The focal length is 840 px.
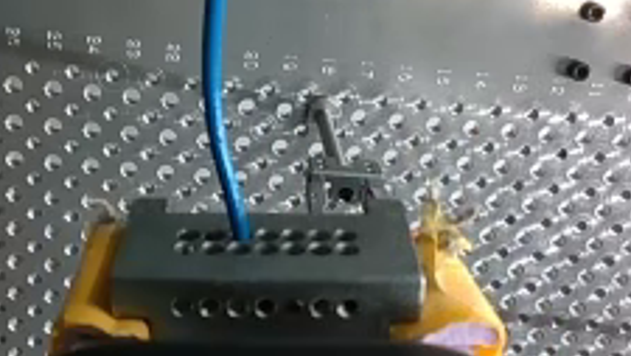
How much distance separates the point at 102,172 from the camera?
0.446 meters

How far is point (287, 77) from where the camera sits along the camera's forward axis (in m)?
0.436

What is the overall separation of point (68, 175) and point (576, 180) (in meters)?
0.275

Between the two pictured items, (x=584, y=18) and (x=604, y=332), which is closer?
(x=584, y=18)

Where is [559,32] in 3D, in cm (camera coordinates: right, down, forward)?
(12.3, -7.4, 43.8)

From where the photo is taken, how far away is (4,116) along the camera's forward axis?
1.413 ft

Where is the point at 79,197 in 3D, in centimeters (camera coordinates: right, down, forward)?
(-12.8, 1.1, 44.9)

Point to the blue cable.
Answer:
(214, 46)

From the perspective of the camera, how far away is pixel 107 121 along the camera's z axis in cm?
43.6

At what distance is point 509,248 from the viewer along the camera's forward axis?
0.478 m

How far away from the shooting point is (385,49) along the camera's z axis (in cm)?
43.4

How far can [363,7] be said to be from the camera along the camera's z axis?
42.6 centimetres

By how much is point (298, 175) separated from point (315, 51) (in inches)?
2.66

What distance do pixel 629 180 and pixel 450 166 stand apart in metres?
0.099

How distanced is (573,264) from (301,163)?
0.167m

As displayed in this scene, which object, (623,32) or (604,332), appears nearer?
(623,32)

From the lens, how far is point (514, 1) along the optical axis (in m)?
0.431

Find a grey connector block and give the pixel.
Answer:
[290, 259]
